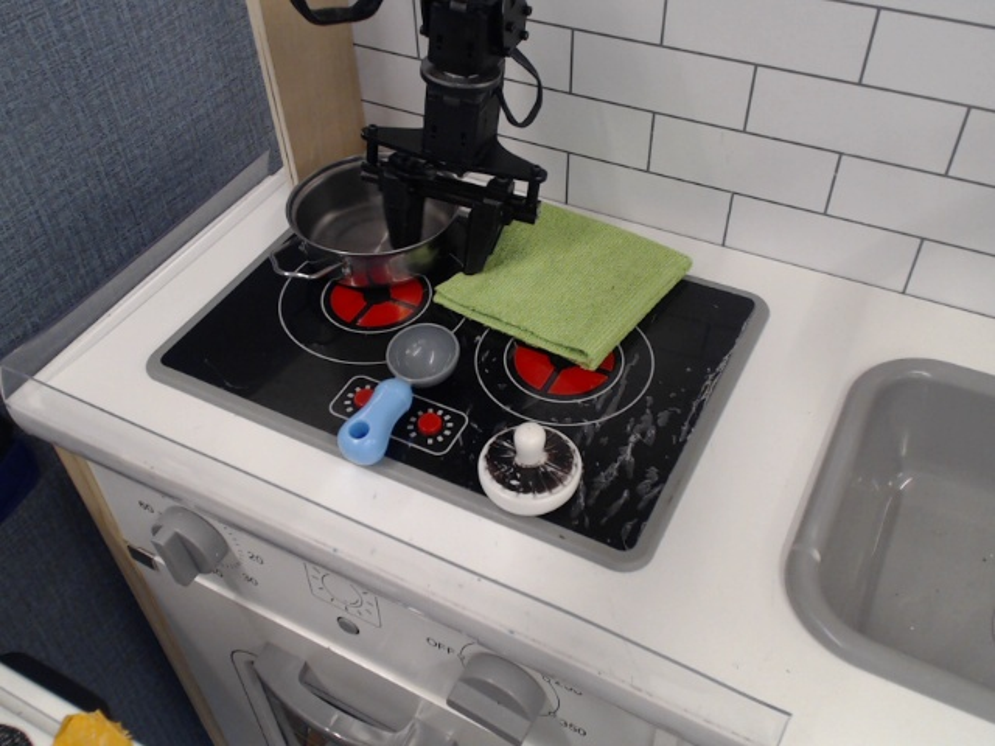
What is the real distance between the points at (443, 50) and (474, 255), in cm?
11.1
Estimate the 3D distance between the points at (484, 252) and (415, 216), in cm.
5.1
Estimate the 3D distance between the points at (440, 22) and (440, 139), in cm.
5.9
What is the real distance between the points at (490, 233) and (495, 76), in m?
0.081
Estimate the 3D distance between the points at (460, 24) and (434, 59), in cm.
2.4
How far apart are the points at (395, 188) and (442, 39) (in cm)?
8.6
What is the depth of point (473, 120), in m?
0.473
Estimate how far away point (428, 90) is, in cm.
47.1
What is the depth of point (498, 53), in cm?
46.0
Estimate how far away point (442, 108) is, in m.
0.474
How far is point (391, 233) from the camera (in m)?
0.527
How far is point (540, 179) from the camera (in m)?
0.489
